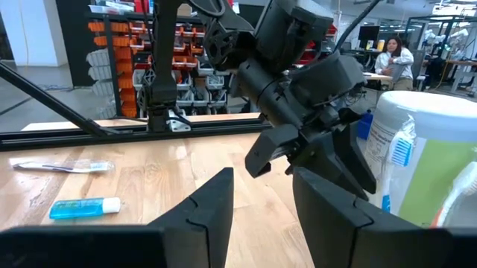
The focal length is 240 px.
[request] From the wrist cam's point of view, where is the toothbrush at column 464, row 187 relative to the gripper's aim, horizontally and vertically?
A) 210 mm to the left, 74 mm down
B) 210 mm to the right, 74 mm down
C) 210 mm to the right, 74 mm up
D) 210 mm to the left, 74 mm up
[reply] B)
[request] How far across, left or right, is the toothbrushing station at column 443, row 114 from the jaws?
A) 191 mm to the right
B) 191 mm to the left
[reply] A)
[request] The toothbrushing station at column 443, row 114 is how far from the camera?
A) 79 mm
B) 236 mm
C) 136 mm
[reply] B)
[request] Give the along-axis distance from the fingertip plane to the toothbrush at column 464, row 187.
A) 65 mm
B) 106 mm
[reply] B)
